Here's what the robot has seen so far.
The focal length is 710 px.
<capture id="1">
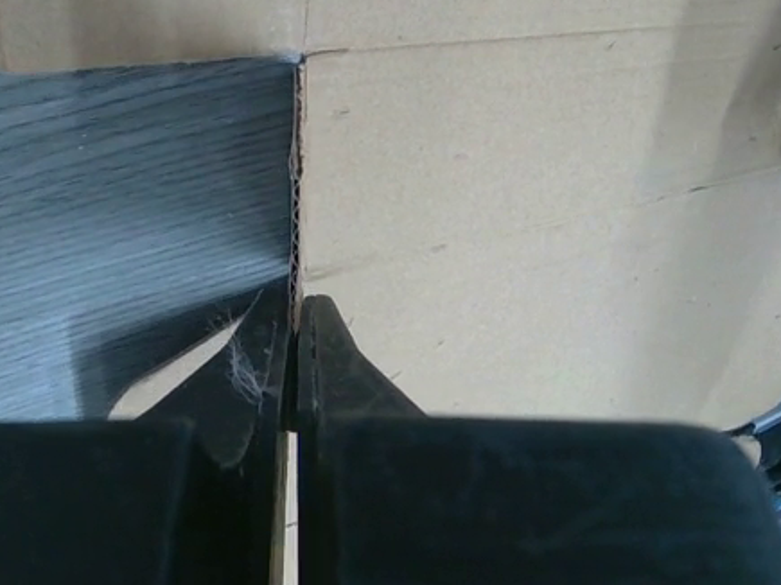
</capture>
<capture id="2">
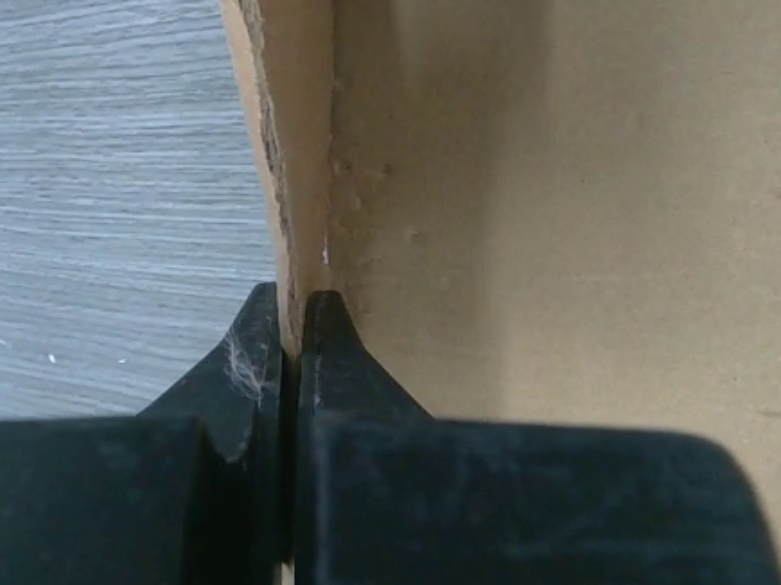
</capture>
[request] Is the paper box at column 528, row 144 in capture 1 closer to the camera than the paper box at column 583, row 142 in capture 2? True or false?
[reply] false
